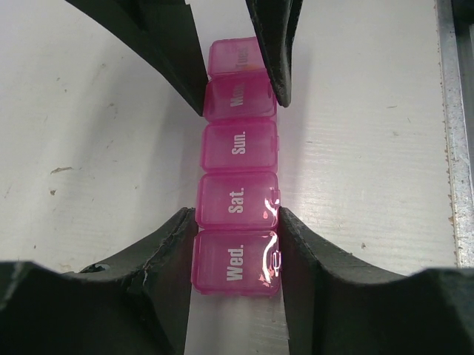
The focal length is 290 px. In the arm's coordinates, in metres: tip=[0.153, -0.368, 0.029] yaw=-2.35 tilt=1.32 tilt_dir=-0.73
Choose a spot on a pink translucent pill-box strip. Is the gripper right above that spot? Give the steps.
Pink translucent pill-box strip: at (234, 262)
Spot straight below the gripper: (237, 215)
Error right in the picture: about 0.001 m
Error up in the picture: about -0.025 m
Picture right, in the arm's axes = (cos(yaw), sin(yaw)) = (cos(-2.35), sin(-2.35)) = (-0.703, -0.711)
Picture up, in the arm's axes = (-sin(yaw), cos(yaw)) = (0.711, -0.703)
Move = error right * picture right + error up * picture up = 0.001 * (-0.703, -0.711) + (-0.025) * (0.711, -0.703) = (-0.018, 0.017) m
Target = tip + move = (0.153, -0.368) + (-0.018, 0.017) = (0.135, -0.351) m
Distance to move = sqrt((-0.018)^2 + 0.017^2) = 0.025 m
Lined up (within 0.02 m)? 0.025 >= 0.02, so no
